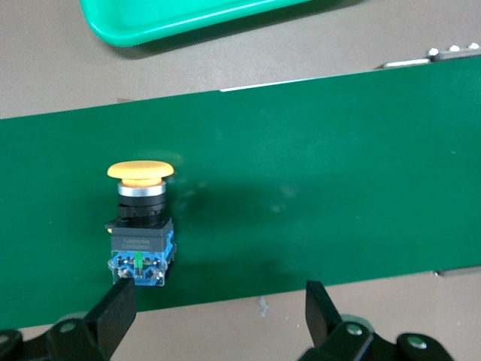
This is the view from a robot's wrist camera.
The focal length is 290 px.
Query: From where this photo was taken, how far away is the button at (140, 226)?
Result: Roughly 172 mm.
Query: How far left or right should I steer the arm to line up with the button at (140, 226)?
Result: Left by 49 mm.
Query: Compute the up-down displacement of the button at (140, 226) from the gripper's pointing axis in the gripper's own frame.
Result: Up by 32 mm.
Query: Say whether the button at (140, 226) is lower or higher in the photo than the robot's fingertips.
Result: Higher.
